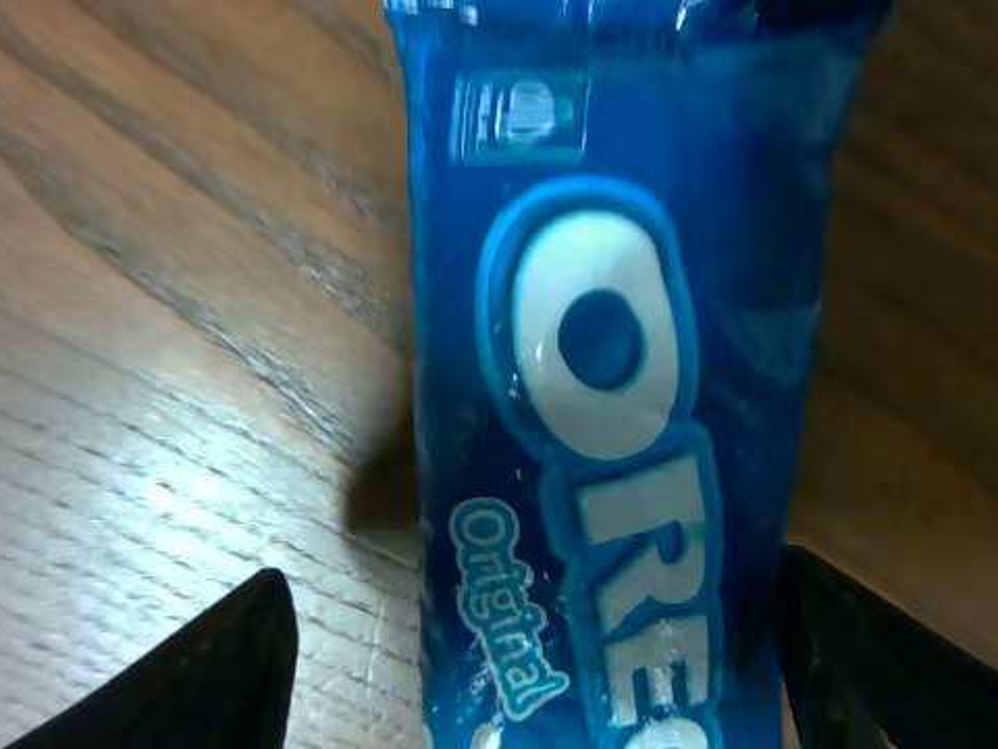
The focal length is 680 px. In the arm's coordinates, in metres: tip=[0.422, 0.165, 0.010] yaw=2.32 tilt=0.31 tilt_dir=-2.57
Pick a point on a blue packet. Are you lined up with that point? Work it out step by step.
Blue packet: at (626, 121)
Spot straight below the gripper: (514, 619)
Offset right in the picture ≈ 0.010 m
Offset up in the picture ≈ 0.064 m
Picture right, in the arm's axes = (cos(yaw), sin(yaw)) = (cos(2.32), sin(2.32)) = (-0.681, 0.732)
Picture up, in the arm's axes = (-sin(yaw), cos(yaw)) = (-0.732, -0.681)
Move = offset right × picture right + offset up × picture up = 0.010 × (-0.681, 0.732) + 0.064 × (-0.732, -0.681) = (-0.054, -0.036) m
Target = tip + move = (0.422, 0.165) + (-0.054, -0.036) = (0.368, 0.129) m
Length of the move = √((-0.054)² + (-0.036)²) = 0.065 m
Lined up (within 0.02 m)? 0.065 ≥ 0.02, so no
